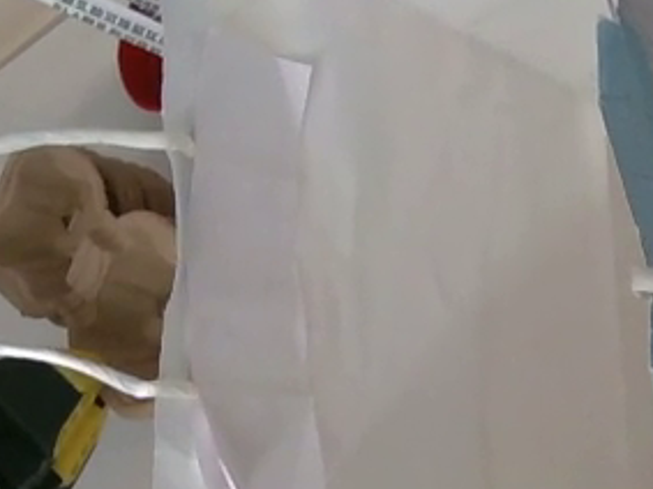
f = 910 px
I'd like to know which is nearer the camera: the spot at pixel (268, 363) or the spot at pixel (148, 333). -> The spot at pixel (268, 363).
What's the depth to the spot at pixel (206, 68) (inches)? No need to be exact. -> Approx. 10 in.
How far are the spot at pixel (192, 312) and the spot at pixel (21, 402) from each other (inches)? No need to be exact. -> Approx. 10 in.
